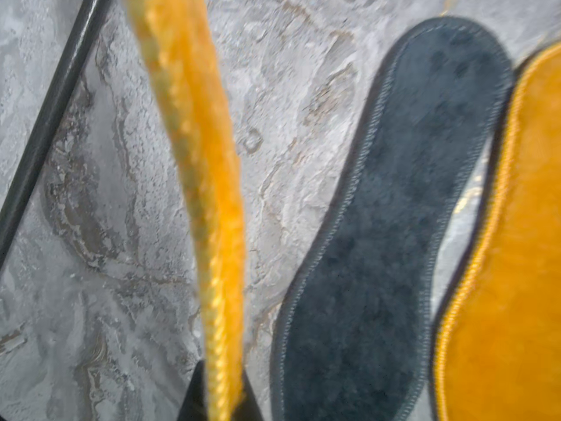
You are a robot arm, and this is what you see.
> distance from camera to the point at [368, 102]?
7.2 in
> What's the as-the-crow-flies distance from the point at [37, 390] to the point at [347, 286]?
9.4 in
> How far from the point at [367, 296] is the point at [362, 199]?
2.1 in
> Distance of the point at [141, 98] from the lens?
7.1 in
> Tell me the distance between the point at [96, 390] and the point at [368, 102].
10.2 in
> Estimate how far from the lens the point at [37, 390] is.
7.6 in
